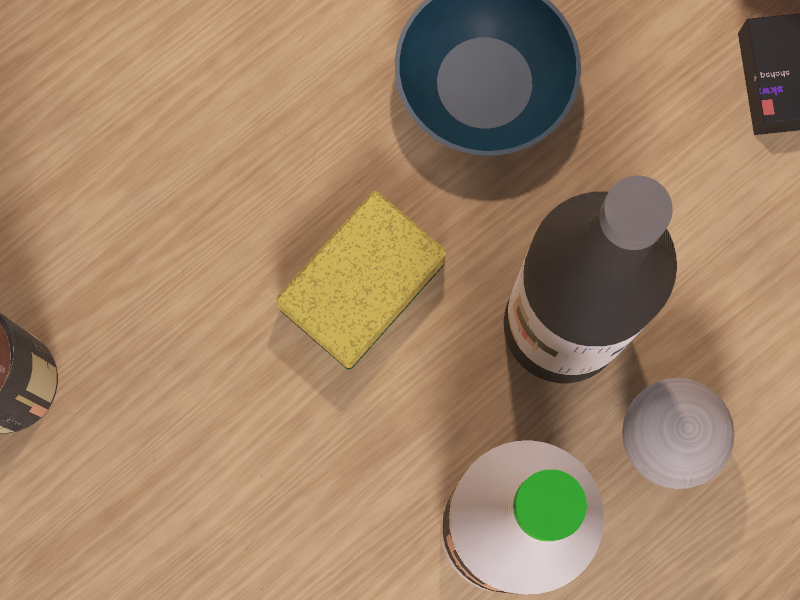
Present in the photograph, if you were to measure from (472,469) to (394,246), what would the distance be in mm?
219

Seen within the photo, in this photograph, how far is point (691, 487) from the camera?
908mm

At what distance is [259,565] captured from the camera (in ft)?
3.065

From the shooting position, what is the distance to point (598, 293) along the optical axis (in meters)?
0.743

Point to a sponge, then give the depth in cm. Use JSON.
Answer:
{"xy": [361, 280], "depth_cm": 93.2}

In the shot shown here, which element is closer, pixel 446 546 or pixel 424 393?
pixel 446 546

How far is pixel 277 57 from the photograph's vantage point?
3.263ft

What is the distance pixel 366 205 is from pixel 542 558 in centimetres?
30.2

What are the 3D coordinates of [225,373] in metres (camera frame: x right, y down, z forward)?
(-0.110, 0.046, 0.956)

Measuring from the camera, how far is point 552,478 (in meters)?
0.645

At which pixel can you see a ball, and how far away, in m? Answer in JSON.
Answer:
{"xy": [678, 433], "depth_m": 0.884}

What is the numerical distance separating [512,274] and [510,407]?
0.085 m

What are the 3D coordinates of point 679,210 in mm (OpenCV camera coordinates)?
(180, -58, 977)

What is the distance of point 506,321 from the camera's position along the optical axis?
0.939 meters

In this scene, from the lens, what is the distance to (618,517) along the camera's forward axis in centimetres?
94.1

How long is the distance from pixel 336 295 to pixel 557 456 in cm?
23.1

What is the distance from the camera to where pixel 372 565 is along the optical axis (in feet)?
3.066

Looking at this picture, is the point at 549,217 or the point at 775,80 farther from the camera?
the point at 775,80
